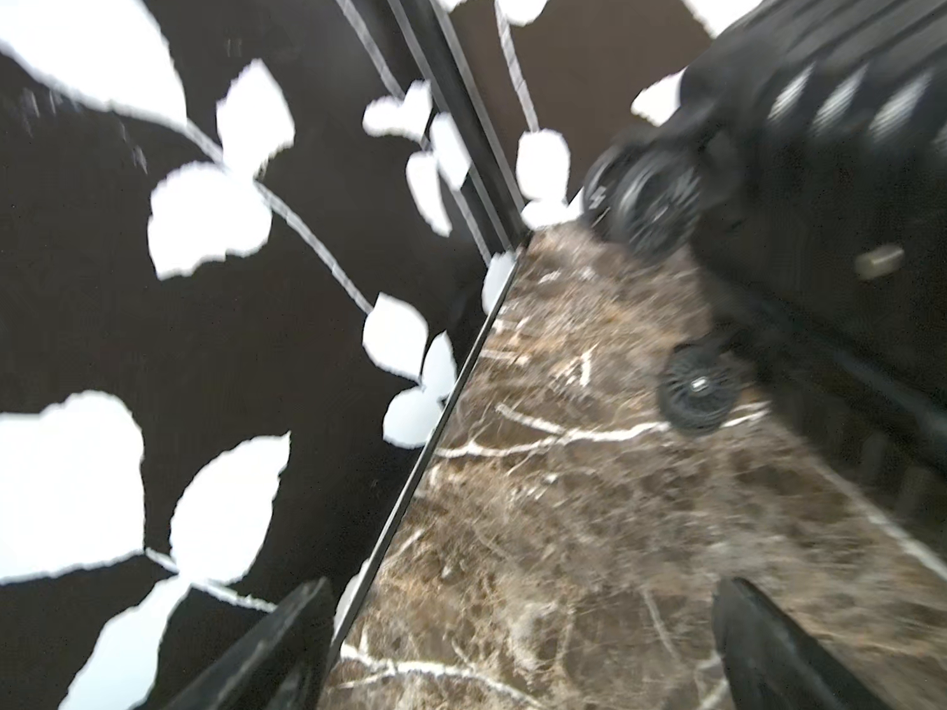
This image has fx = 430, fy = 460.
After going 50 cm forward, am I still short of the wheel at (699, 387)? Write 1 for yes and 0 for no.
0
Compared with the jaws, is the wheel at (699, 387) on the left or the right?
I'm going with right.
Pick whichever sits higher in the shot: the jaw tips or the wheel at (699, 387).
The wheel at (699, 387) is higher in the shot.
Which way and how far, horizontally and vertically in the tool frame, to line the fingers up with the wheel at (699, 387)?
The gripper should go 12.5 cm right and 6.4 cm down.
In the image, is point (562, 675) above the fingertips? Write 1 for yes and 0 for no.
0.
